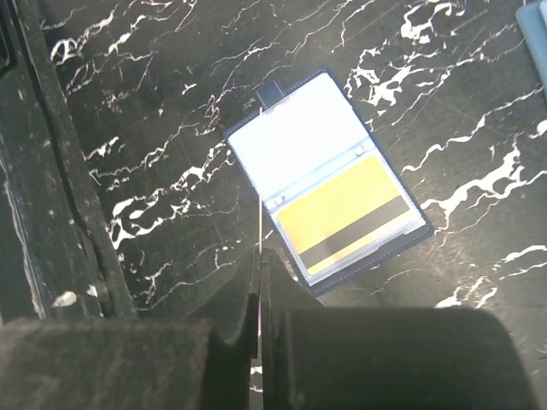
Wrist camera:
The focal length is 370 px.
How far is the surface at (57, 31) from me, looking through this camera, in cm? Approx. 40.6 cm.
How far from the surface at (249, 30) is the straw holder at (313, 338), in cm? Straw holder not visible.
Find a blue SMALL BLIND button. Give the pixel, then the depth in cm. Not in frame.
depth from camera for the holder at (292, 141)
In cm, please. Approx. 29.1 cm.
